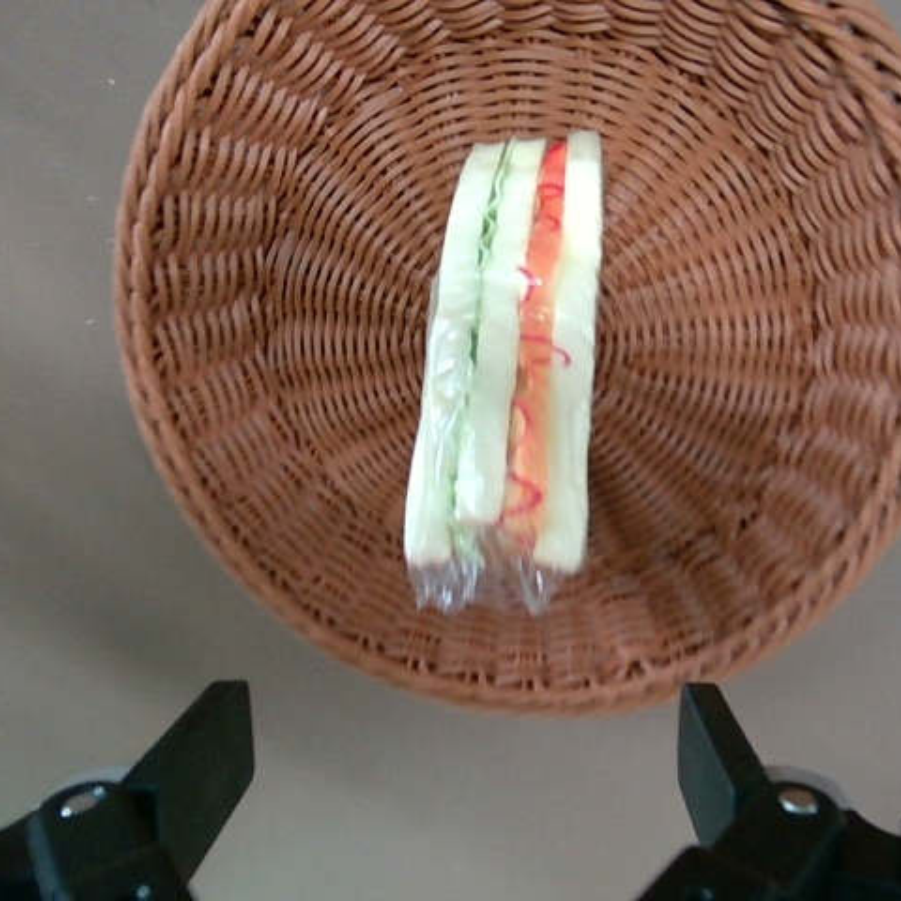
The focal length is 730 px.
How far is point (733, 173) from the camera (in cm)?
26.0
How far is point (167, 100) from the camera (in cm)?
23.6
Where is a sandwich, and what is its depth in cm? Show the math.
Location: (503, 357)
Opposite edges: (425, 366), (592, 375)
Apparent size = sqrt((592 - 425)^2 + (375 - 366)^2) = 167 px
Physical size: about 4.8 cm
Depth = focal length * physical size / apparent size = 730 * 4.8 / 167 = 21.0 cm
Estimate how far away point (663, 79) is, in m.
0.255
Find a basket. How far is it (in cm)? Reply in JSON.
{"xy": [781, 378], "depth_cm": 28.0}
